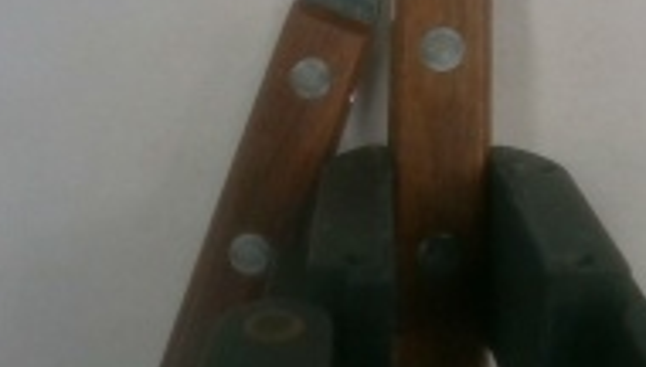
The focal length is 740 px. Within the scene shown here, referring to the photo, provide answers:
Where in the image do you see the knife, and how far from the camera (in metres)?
(436, 113), 0.085 metres

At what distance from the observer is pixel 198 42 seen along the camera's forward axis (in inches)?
4.58

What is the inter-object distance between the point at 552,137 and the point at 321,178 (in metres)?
0.047

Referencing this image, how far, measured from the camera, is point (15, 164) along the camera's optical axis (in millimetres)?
118

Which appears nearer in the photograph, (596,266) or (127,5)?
(596,266)

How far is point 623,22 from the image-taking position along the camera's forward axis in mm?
114

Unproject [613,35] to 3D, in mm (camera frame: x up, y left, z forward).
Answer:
(24, -47, 114)

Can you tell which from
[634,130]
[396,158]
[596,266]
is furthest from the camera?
[634,130]

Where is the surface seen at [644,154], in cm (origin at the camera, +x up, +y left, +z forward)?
(0.5, -5.2, 11.5)

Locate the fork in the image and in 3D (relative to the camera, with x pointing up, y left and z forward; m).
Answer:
[280, 158], at (0.003, 0.005, 0.092)

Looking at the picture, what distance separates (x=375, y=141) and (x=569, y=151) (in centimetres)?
3.1

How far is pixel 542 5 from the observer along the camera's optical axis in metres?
0.114

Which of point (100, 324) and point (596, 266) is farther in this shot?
point (100, 324)

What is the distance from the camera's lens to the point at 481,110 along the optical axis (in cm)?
8.5

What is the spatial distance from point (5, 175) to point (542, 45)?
8.7cm

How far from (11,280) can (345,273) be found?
7.2 cm

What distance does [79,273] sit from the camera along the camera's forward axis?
0.119 meters

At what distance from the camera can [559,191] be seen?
80 mm

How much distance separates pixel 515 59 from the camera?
0.115 m
